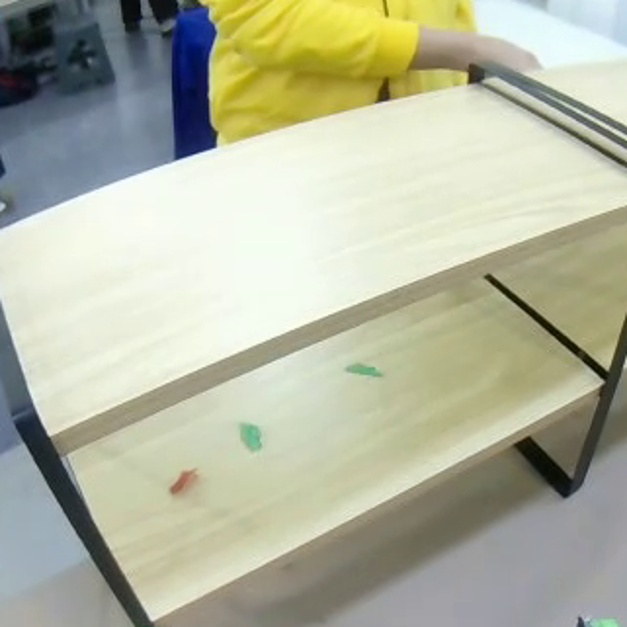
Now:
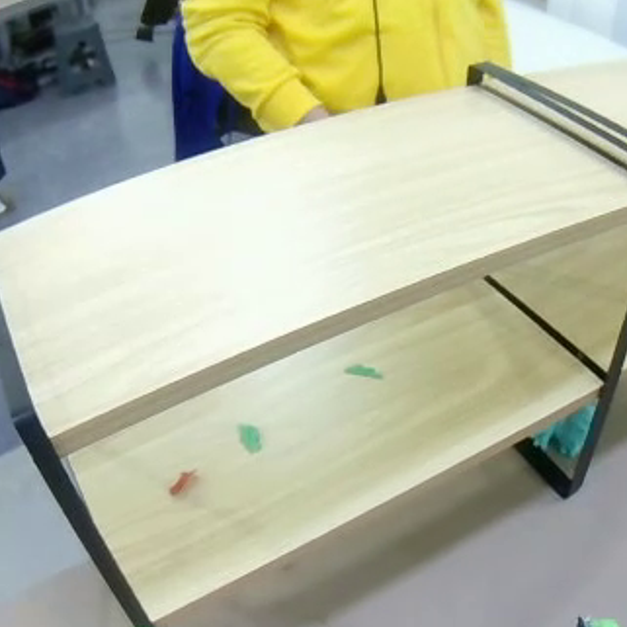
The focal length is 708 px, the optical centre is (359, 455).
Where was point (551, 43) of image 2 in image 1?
[551, 43]
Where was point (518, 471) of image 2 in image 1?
[519, 470]
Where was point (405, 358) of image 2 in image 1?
[405, 357]
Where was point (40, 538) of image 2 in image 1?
[39, 537]
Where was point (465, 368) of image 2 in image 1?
[466, 367]
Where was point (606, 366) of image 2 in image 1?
[607, 365]
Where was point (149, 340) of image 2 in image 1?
[149, 339]
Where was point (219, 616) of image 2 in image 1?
[219, 615]
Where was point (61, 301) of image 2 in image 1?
[61, 300]
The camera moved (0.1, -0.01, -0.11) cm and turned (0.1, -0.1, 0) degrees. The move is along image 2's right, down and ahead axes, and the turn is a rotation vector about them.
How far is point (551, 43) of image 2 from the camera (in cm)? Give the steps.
In image 1: (551, 43)
Lens distortion: too large to triangulate
Depth by eye ≈ 154.4 cm
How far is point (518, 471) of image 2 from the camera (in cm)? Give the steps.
In image 1: (519, 470)
Lens distortion: small
Without the rotation = (519, 470) rotated by (-0.1, 0.1, 0) degrees = (520, 471)
Disparity in x = 520 - 518 = 2 px, too small to triangulate
Depth by eye ≈ 70.1 cm
